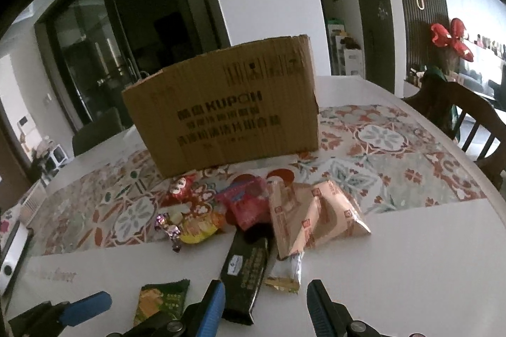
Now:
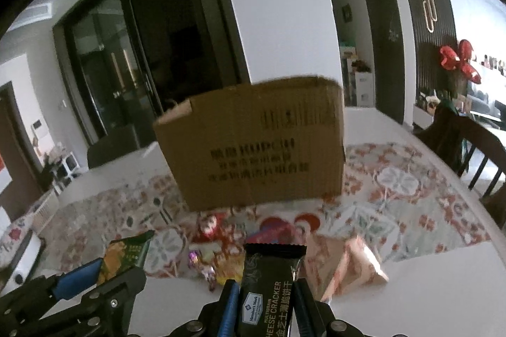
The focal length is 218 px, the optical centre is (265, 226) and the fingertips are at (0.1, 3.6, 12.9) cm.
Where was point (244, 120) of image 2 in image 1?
[208, 77]
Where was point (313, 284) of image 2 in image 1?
[280, 236]
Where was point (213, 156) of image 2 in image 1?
[180, 116]
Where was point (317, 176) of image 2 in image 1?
[290, 130]
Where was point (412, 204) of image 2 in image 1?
[396, 158]
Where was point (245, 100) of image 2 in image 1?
[209, 58]
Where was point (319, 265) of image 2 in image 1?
[287, 215]
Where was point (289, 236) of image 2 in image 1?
[257, 189]
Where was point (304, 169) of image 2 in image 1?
[275, 123]
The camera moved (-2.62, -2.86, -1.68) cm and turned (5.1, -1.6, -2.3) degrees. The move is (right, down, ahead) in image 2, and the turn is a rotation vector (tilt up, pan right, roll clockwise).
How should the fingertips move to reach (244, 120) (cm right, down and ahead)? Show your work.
Same point in image 1: (208, 77)
Lens distortion: too large to triangulate
Depth ≈ 21.9 cm
Right of the camera ≈ -2.3 cm
Down from the camera ≈ -11.7 cm
From the fingertips = (right, down, depth) - fingertips = (-2.3, -11.7, 21.9) - (0.1, 3.6, 12.9) = (-2.4, -15.3, 9.0) cm
Between the fingers? no
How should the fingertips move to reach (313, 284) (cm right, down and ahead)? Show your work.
Same point in image 1: (280, 236)
Lens distortion: too large to triangulate
Depth ≈ 18.2 cm
Right of the camera ≈ 4.1 cm
Down from the camera ≈ 5.1 cm
From the fingertips = (right, down, depth) - fingertips = (4.1, 5.1, 18.2) - (0.1, 3.6, 12.9) = (4.0, 1.5, 5.3) cm
Between the fingers? no
